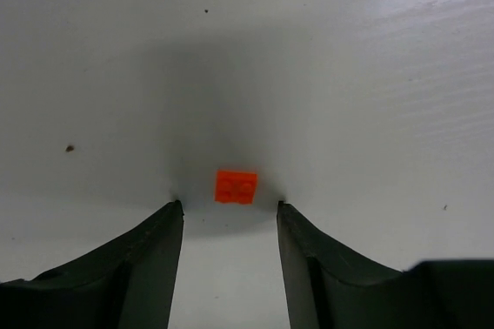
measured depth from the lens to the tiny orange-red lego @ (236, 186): 13.7 cm
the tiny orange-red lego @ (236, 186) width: 1.6 cm
